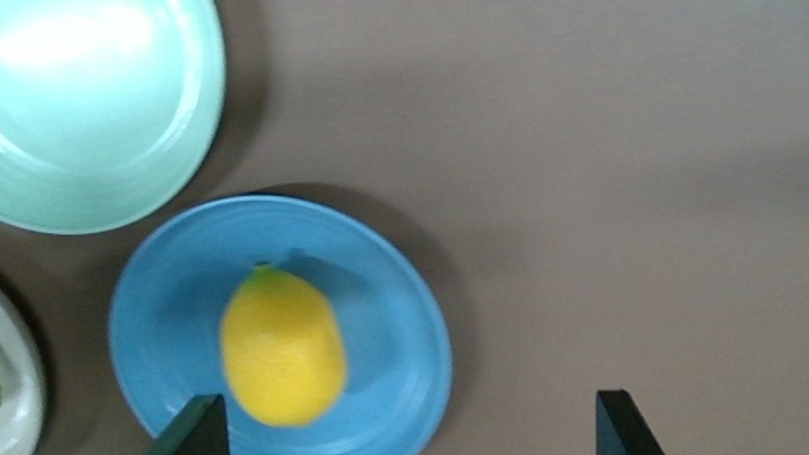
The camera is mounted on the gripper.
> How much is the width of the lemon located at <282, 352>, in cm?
I'd put it at 6.0 cm.
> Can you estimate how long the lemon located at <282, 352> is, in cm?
Approximately 9.0 cm.
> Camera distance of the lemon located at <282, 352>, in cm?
Somewhere near 32.2 cm.
